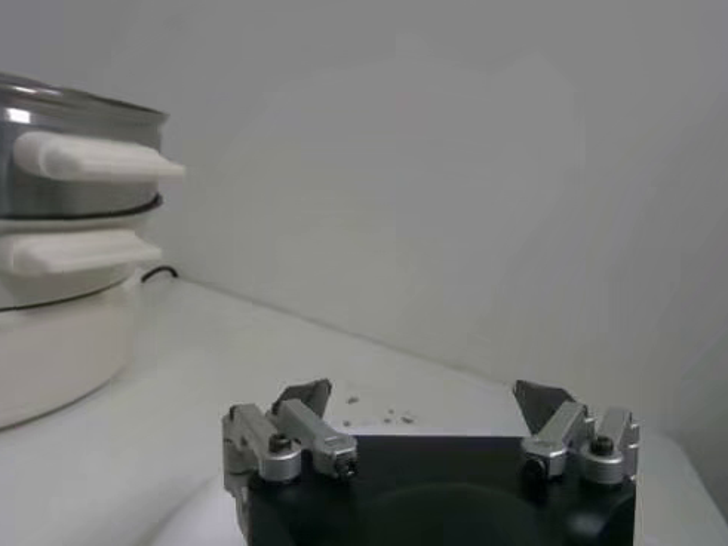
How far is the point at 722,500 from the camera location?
20.15 inches

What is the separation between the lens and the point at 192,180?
66.7 centimetres

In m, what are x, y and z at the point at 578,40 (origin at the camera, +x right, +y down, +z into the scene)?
(0.219, -0.237, 0.478)

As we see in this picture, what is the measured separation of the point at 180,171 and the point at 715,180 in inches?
19.31

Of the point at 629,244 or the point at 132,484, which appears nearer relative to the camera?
the point at 132,484

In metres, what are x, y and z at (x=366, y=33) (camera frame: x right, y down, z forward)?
(0.004, -0.274, 0.556)

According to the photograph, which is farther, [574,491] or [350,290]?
[350,290]

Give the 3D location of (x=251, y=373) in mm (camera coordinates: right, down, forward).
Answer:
(-109, 98, 483)

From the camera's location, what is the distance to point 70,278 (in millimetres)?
341

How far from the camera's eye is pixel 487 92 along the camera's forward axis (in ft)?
1.699

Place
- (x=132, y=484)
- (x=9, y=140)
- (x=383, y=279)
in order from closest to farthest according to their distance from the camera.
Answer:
1. (x=9, y=140)
2. (x=132, y=484)
3. (x=383, y=279)

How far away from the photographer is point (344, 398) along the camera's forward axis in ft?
1.539

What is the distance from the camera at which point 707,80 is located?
1.459ft

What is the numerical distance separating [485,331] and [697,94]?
327 millimetres

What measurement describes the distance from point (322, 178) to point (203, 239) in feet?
0.641

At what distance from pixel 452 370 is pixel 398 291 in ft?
0.378

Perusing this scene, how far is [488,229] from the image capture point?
0.542m

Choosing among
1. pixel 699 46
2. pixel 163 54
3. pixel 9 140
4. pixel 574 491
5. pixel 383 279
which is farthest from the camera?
pixel 163 54

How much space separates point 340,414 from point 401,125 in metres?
0.326

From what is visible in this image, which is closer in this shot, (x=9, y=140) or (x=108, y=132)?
(x=9, y=140)

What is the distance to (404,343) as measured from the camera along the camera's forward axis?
1.983ft

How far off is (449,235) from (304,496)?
0.452 meters

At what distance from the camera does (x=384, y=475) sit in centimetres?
14.4
